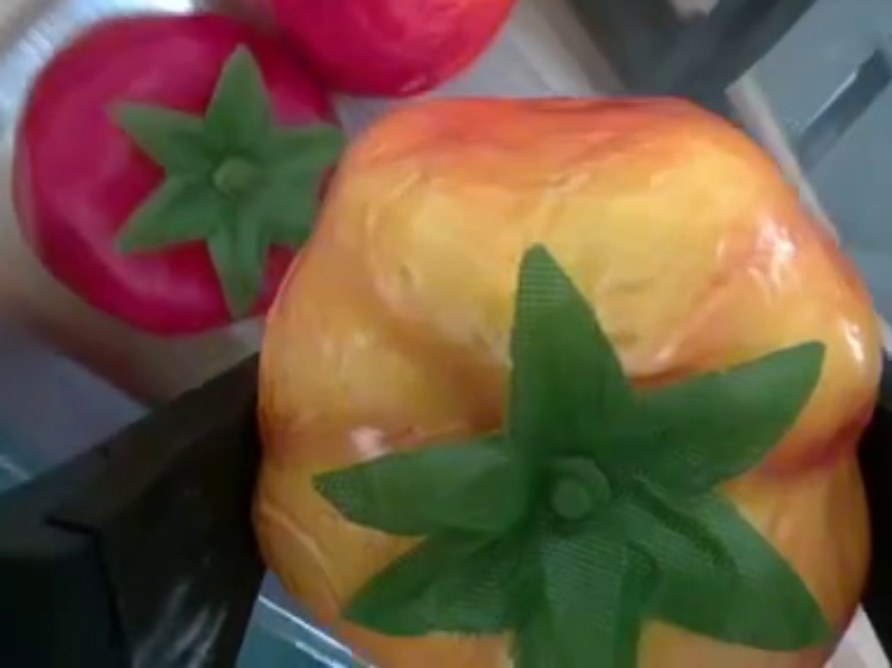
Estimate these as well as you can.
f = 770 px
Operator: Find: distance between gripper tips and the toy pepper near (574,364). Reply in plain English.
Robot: Straight-line range from the fingertips to the toy pepper near (574,364): 3.8 centimeters.
